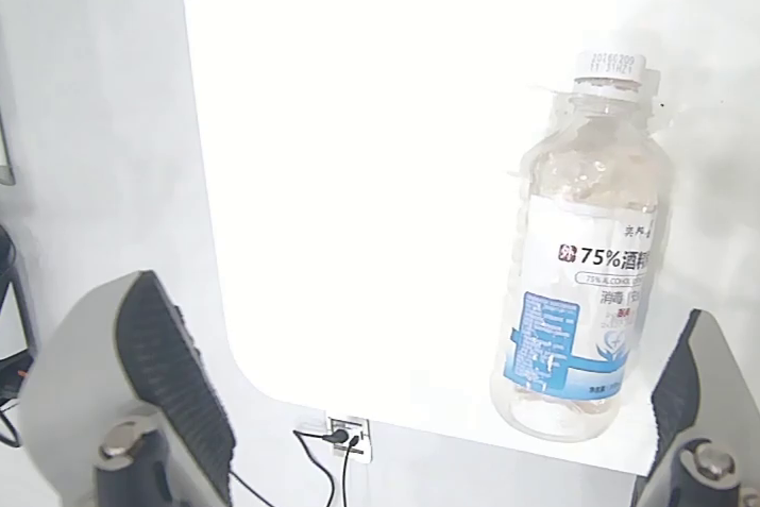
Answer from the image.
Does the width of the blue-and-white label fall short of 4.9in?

yes

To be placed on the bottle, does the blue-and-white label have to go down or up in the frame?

up

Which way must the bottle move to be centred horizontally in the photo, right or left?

left

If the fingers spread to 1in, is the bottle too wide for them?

yes

